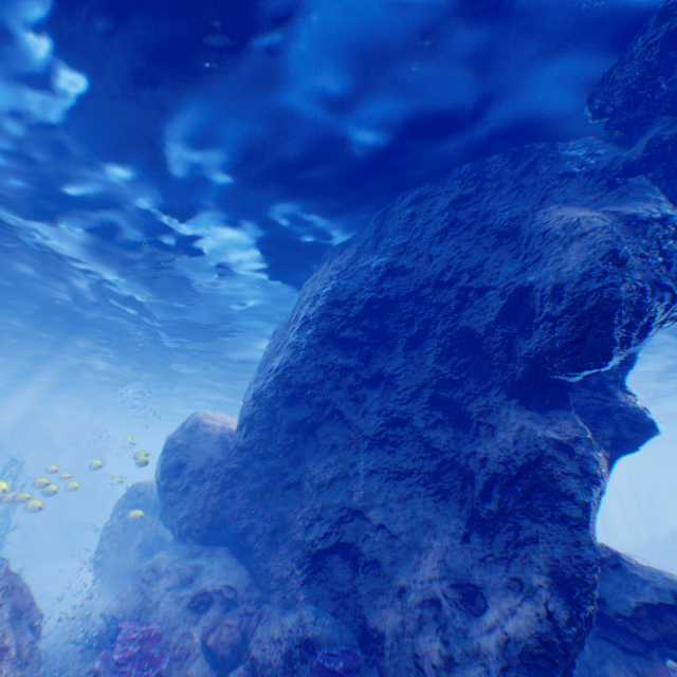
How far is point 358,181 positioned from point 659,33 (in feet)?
16.7

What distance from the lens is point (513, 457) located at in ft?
18.0

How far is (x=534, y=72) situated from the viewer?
558cm

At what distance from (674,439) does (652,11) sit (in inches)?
2386

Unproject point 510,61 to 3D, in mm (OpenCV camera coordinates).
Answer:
(2767, -4453, 5449)

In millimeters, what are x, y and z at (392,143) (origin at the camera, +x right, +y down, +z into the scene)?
(1093, -3914, 6789)

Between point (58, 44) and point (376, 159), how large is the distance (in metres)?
5.58

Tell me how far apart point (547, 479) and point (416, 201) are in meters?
6.04

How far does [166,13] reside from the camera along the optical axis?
496 centimetres

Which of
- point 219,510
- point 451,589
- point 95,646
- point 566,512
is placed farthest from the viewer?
point 219,510

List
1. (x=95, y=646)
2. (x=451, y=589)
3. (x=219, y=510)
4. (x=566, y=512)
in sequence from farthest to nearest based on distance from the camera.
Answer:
(x=219, y=510) → (x=95, y=646) → (x=451, y=589) → (x=566, y=512)

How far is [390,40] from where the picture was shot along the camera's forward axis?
5.22 meters

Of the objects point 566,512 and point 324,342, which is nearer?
point 566,512

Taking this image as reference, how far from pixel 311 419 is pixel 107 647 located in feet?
19.5

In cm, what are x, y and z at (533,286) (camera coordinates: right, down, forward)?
(334, -90, 579)

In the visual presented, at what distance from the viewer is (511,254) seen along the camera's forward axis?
6516 mm

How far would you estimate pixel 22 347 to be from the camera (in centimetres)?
1794

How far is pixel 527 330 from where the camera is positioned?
5.69 meters

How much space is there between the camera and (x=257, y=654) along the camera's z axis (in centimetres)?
613

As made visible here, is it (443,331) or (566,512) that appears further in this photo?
(443,331)

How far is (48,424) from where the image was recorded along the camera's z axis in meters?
31.9

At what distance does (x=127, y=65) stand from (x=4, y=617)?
9.31 m

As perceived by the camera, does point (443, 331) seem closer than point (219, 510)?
Yes
